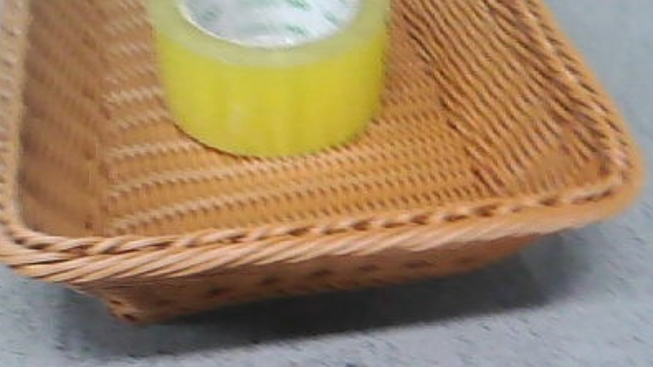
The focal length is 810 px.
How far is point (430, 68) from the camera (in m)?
0.431
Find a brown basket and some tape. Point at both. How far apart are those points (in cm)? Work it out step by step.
Brown basket: pixel (495, 147), depth ≈ 37.3 cm
Tape: pixel (271, 27), depth ≈ 40.9 cm
Offset in the image plane ≈ 12.5 cm
Depth offset = 40.9 - 37.3 = 3.6 cm
Distance = sqrt(offset in the image plane^2 + depth offset^2) = sqrt(12.5^2 + 3.6^2) = 13.0 cm
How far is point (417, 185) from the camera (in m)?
0.368
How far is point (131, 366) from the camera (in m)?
0.316
